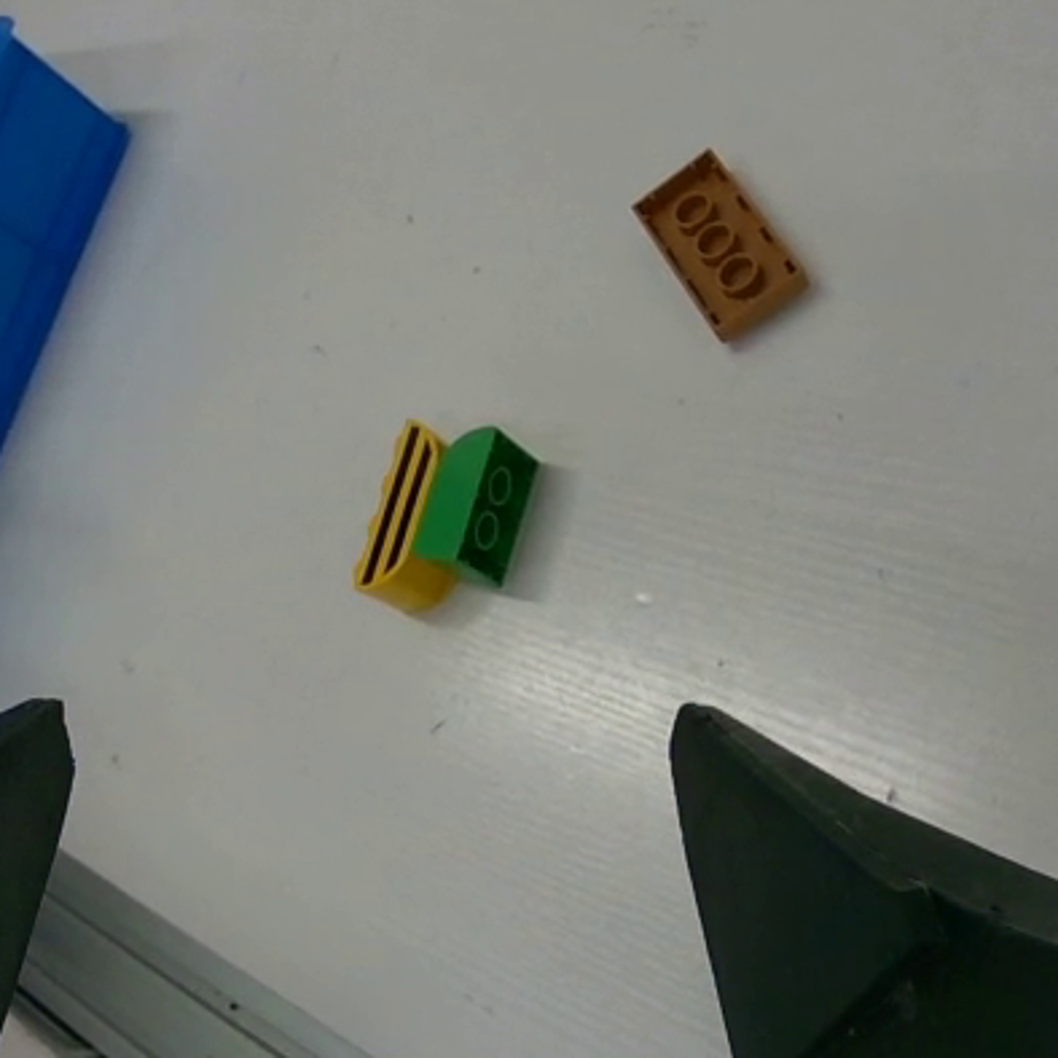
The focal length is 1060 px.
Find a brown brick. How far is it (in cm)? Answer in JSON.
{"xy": [720, 243], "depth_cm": 34.4}
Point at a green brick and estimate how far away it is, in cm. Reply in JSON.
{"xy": [482, 506], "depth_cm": 34.8}
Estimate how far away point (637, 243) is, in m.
0.371
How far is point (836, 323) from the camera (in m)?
0.322
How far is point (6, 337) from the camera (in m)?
0.546
